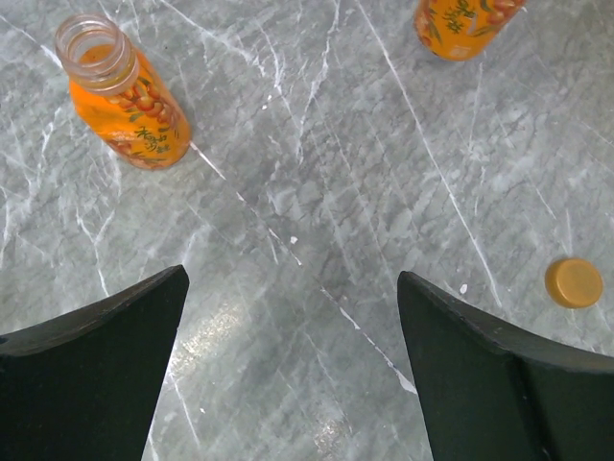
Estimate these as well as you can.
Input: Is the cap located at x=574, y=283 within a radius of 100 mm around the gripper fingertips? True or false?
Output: False
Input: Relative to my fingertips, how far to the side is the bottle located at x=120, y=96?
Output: Left: 109 mm
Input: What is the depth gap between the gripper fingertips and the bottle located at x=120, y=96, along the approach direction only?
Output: Approximately 125 mm
